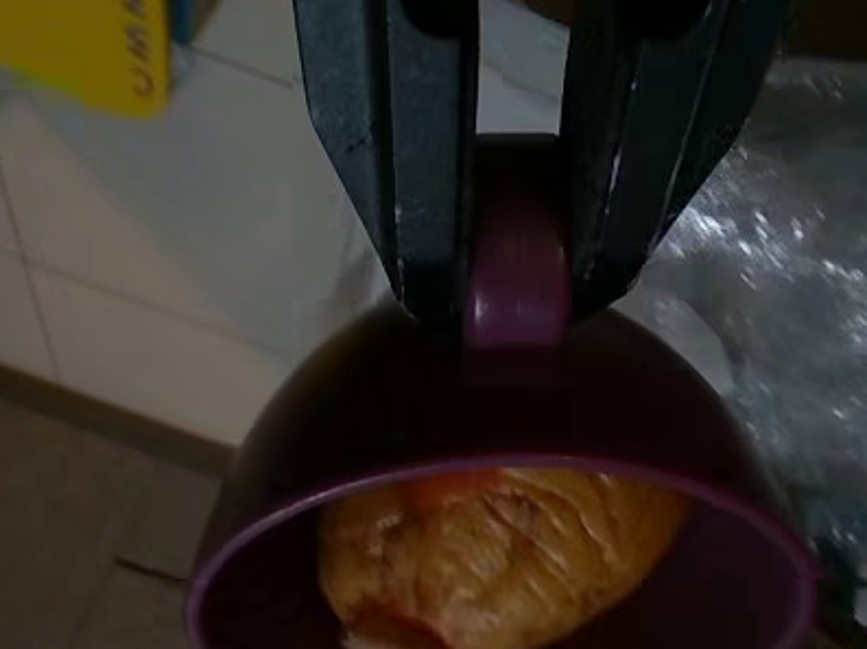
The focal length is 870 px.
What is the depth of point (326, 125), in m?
0.073
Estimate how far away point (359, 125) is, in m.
0.072
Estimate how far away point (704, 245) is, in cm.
65.4
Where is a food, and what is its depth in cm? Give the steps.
Location: (455, 573)
Opposite edges: (325, 594), (672, 538)
Size in the image = sqrt((672 - 325)^2 + (594 - 538)^2) = 351 px
Actual size: about 5.9 cm
Depth = focal length * actual size / size in the image = 870 * 5.9 / 351 = 14.6 cm
